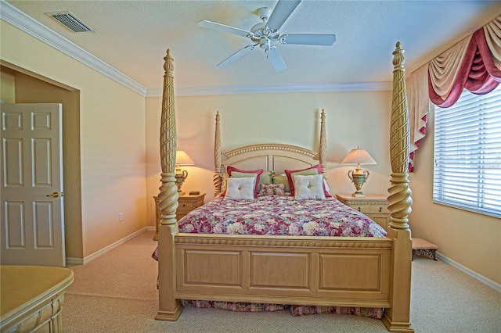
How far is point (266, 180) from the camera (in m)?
4.016
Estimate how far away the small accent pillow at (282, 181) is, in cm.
399.3
